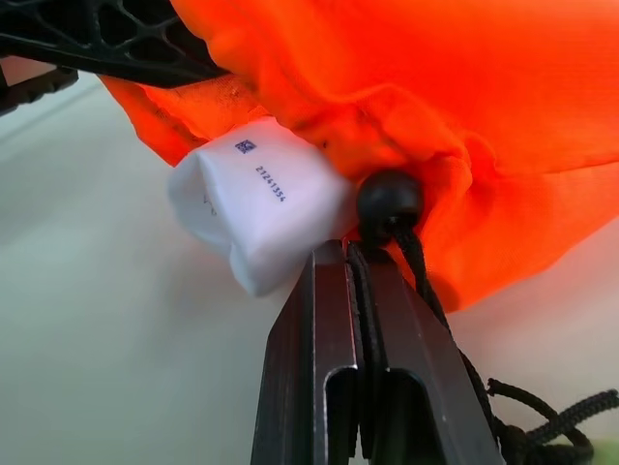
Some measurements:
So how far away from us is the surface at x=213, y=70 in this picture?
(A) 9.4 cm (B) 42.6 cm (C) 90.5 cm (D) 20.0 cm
A
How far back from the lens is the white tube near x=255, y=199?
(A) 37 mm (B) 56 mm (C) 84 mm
C
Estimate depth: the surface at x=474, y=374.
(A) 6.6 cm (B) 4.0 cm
A
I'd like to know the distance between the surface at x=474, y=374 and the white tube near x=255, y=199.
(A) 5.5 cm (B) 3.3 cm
A
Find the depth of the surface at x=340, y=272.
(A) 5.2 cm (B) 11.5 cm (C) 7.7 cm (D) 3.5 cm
C
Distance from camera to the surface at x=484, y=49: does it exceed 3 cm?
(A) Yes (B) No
A
